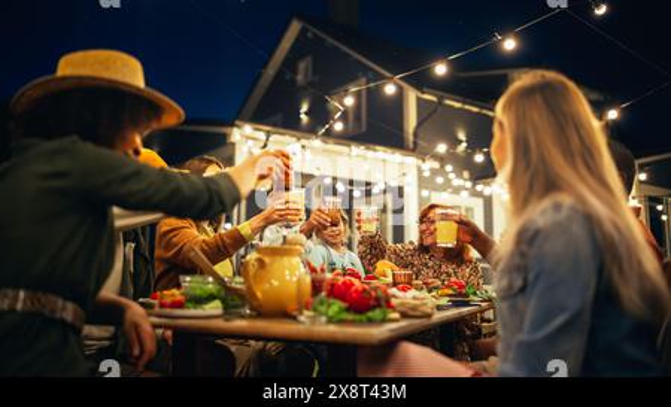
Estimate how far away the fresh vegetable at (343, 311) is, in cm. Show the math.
Edge pixels: (312, 305), (388, 319)
True span: about 29.1 cm
Span in pixels = sqrt((388 - 312)^2 + (319 - 305)^2) = 77 px
Focal length: about 490 px
Depth = focal length * true span / span in pixels = 490 * 29.1 / 77 = 185.2 cm
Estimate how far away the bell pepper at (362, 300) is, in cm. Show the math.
Edge pixels: (346, 303), (373, 295)
True span: about 10.9 cm
Span in pixels = sqrt((373 - 346)^2 + (303 - 295)^2) = 28 px
Depth = focal length * true span / span in pixels = 490 * 10.9 / 28 = 190.8 cm
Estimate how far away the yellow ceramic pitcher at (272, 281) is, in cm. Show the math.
Edge pixels: (277, 245), (277, 316)
True span: about 28.1 cm
Span in pixels = 316 - 245 = 71 px
Depth = focal length * true span / span in pixels = 490 * 28.1 / 71 = 193.9 cm
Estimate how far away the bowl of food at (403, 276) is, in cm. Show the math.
Edge pixels: (391, 277), (413, 277)
True span: about 14.8 cm
Span in pixels = 413 - 391 = 22 px
Depth = focal length * true span / span in pixels = 490 * 14.8 / 22 = 329.6 cm
